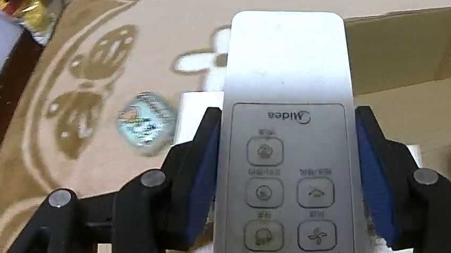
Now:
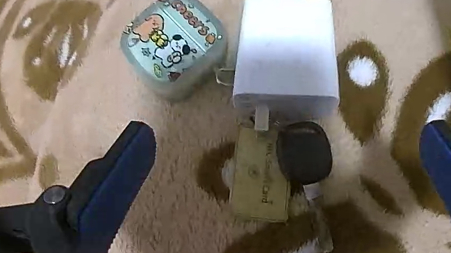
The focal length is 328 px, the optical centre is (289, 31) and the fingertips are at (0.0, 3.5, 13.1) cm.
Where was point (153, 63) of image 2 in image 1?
[135, 135]
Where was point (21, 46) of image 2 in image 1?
[52, 124]
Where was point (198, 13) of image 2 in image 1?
[159, 104]
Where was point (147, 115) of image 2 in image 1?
[137, 165]
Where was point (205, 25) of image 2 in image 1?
[163, 111]
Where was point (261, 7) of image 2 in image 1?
[195, 101]
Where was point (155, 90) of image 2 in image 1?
[138, 151]
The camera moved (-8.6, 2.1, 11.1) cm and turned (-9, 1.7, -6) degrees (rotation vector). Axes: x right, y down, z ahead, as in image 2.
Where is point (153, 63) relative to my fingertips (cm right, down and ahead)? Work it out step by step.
Match in image 1: (135, 135)
Lens distortion: too large to triangulate
Depth by eye ≈ 16.6 cm
Right of the camera ≈ -7.3 cm
Down from the camera ≈ 1.7 cm
Offset = (right, down, depth) - fingertips = (-7.3, 1.7, 16.6) - (0.0, 3.5, 13.1) = (-7.3, -1.8, 3.5) cm
If I closed now, would that point be between the fingertips? no
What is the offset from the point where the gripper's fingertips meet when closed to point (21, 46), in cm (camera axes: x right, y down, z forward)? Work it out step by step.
Match in image 1: (52, 124)
Lens distortion: too large to triangulate
Depth by eye ≈ 21.2 cm
Right of the camera ≈ -23.0 cm
Down from the camera ≈ 1.3 cm
Offset = (right, down, depth) - fingertips = (-23.0, 1.3, 21.2) - (0.0, 3.5, 13.1) = (-23.0, -2.2, 8.1) cm
If I closed now, would that point be between the fingertips? no
